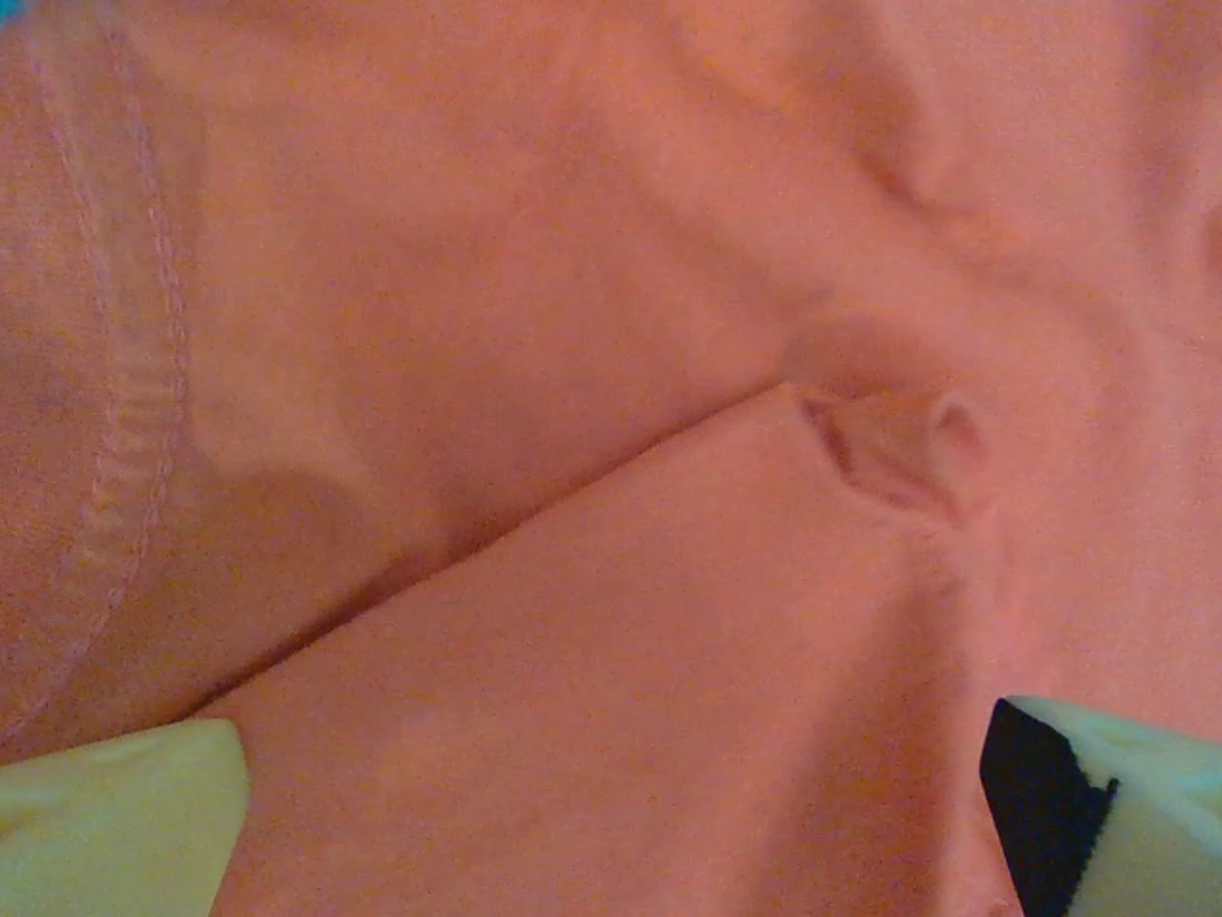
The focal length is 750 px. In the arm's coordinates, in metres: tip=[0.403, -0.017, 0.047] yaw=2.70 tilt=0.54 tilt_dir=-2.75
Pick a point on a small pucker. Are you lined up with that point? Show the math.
Small pucker: at (898, 449)
Where the gripper would land: (537, 657)
Gap right in the picture ~ 0.072 m
Gap up in the picture ~ 0.032 m
Picture right, in the arm's axes = (cos(yaw), sin(yaw)) = (cos(2.70), sin(2.70)) = (-0.904, 0.427)
Picture up, in the arm's axes = (-sin(yaw), cos(yaw)) = (-0.427, -0.904)
Move = gap right * picture right + gap up * picture up = 0.072 * (-0.904, 0.427) + 0.032 * (-0.427, -0.904) = (-0.079, 0.002) m
New position = tip + move = (0.403, -0.017) + (-0.079, 0.002) = (0.324, -0.015) m
Distance to move = sqrt((-0.079)**2 + 0.002**2) = 0.079 m
Lined up (within 0.02 m)? 0.079 >= 0.02, so no
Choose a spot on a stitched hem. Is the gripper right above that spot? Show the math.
Stitched hem: at (134, 383)
Where the gripper would land: (537, 657)
Gap right in the picture ~ -0.057 m
Gap up in the picture ~ 0.046 m
Picture right, in the arm's axes = (cos(yaw), sin(yaw)) = (cos(2.70), sin(2.70)) = (-0.904, 0.427)
Picture up, in the arm's axes = (-sin(yaw), cos(yaw)) = (-0.427, -0.904)
Move = gap right * picture right + gap up * picture up = -0.057 * (-0.904, 0.427) + 0.046 * (-0.427, -0.904) = (0.032, -0.066) m
New position = tip + move = (0.403, -0.017) + (0.032, -0.066) = (0.435, -0.083) m
Distance to move = sqrt(0.032**2 + (-0.066)**2) = 0.073 m
Lined up (within 0.02 m)? 0.073 >= 0.02, so no
